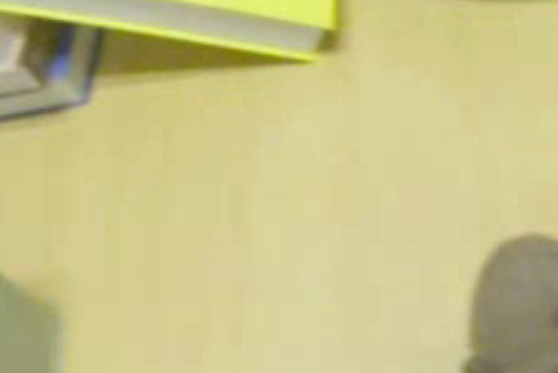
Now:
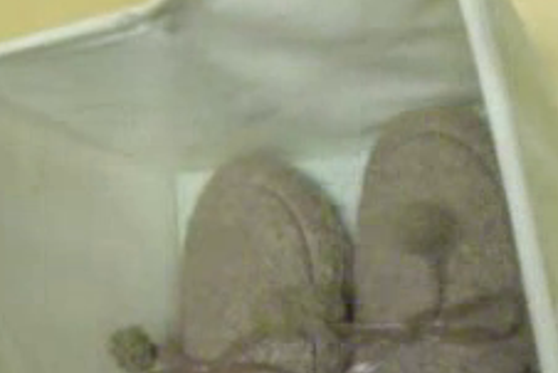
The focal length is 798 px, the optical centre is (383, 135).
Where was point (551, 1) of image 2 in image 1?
[74, 267]
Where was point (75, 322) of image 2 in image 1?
out of view
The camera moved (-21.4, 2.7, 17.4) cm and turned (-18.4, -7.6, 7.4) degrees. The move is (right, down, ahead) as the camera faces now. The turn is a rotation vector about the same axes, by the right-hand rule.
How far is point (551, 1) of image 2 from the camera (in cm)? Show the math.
Match in image 1: (74, 267)
Lens distortion: too large to triangulate
Estimated depth: about 36.2 cm
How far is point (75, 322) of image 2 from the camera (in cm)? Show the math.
Match in image 1: out of view, so can't triangulate
Estimated depth: about 29.9 cm
